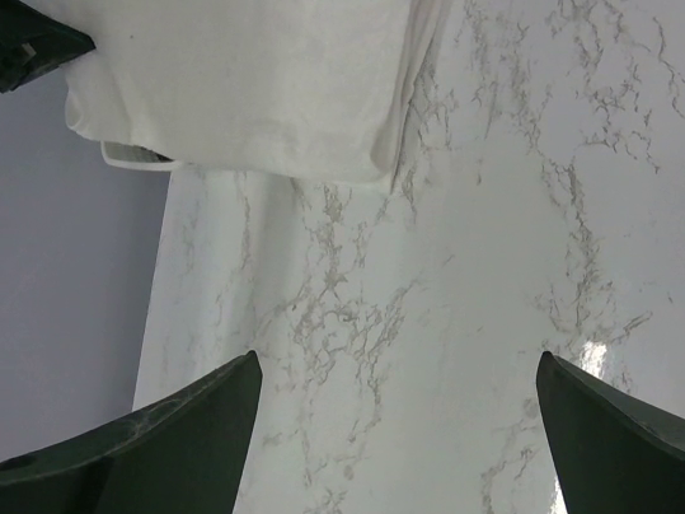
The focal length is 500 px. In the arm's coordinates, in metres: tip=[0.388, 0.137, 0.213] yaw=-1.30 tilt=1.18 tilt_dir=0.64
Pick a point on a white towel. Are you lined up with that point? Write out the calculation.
White towel: pixel (291, 84)
Going straight down, the gripper lands at: (619, 375)
Gap right in the picture ≈ -0.288 m
Gap up in the picture ≈ 0.298 m
Picture right, in the arm's axes = (cos(yaw), sin(yaw)) = (cos(-1.30), sin(-1.30)) = (0.267, -0.964)
Picture up, in the arm's axes = (-sin(yaw), cos(yaw)) = (0.964, 0.267)
Move = gap right * picture right + gap up * picture up = -0.288 * (0.267, -0.964) + 0.298 * (0.964, 0.267) = (0.210, 0.357) m
Target = tip + move = (0.388, 0.137) + (0.210, 0.357) = (0.598, 0.494) m
Length of the move = sqrt(0.210^2 + 0.357^2) = 0.414 m
Lined up (within 0.02 m)? 0.414 >= 0.02, so no
